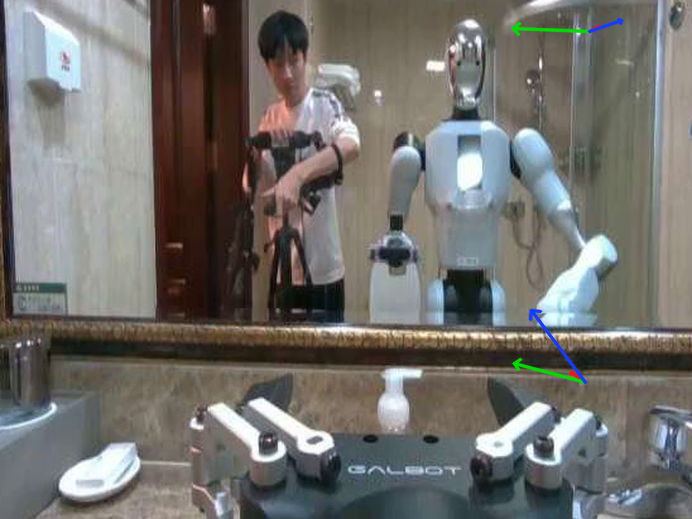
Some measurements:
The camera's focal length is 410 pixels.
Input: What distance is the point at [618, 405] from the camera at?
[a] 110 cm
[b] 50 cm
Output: [b]
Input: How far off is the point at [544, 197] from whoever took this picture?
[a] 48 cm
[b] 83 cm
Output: [b]
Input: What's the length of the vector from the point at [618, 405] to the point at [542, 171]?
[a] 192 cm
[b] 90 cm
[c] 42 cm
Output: [c]
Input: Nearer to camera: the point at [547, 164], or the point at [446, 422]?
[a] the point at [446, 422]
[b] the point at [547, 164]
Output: [a]
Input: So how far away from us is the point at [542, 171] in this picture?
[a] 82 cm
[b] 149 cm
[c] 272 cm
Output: [a]
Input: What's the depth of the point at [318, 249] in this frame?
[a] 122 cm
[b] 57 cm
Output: [a]
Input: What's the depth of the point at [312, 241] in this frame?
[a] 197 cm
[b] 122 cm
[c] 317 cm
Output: [b]
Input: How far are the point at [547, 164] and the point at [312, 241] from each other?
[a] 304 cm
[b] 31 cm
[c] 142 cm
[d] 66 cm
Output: [d]
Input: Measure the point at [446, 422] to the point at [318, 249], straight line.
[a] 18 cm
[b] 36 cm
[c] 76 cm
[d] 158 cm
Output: [c]
